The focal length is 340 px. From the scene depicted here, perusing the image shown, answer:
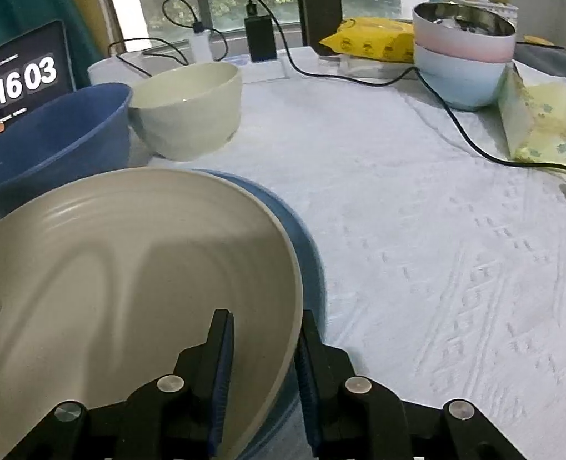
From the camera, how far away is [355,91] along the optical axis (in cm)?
38.3

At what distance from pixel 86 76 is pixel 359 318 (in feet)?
1.877

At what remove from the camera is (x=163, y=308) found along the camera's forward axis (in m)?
0.151

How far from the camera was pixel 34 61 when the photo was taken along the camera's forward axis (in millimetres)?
397

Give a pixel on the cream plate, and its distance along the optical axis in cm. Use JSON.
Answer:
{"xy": [111, 289], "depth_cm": 16.0}

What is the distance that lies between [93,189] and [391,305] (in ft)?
0.597

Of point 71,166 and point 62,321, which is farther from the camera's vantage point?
point 71,166

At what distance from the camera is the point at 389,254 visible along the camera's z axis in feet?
0.652

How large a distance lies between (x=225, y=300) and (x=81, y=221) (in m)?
0.105

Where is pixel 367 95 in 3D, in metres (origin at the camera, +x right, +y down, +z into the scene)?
(0.101, -0.156, 0.370)

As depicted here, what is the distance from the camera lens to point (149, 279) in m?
0.162

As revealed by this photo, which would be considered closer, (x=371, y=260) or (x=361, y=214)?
(x=371, y=260)

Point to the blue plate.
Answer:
(300, 233)

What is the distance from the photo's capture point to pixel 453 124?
0.304 m

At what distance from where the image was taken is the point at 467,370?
0.454 ft

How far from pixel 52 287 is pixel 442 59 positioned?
370mm

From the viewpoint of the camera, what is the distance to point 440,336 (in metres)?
0.155

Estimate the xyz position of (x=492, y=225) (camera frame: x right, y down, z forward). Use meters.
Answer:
(0.144, -0.003, 0.203)
